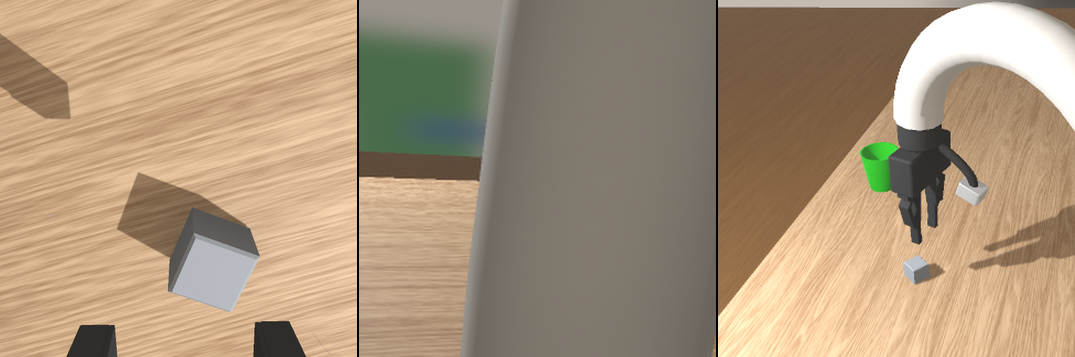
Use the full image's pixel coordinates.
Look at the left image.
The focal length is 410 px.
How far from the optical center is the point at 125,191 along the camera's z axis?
0.666 ft

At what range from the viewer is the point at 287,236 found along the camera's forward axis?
0.689ft

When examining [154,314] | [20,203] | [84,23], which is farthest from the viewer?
[154,314]

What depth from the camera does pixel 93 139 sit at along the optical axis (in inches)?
7.66

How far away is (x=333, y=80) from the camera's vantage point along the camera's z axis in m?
0.185

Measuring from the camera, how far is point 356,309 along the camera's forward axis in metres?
0.224

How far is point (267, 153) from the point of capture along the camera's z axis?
0.196 m

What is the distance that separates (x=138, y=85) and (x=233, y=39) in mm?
47

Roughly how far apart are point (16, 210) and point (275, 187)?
130 millimetres

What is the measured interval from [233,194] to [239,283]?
0.044m

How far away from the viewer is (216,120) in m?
0.191

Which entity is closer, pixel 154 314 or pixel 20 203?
pixel 20 203

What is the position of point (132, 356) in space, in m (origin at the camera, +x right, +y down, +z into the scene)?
(-0.027, 0.102, 0.235)

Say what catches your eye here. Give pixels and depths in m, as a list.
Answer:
- cube [212, 260]: 0.179 m

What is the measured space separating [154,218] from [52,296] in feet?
0.238

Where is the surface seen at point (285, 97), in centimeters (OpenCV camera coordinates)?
(4.9, -3.7, 18.7)

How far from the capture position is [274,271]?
0.217 metres
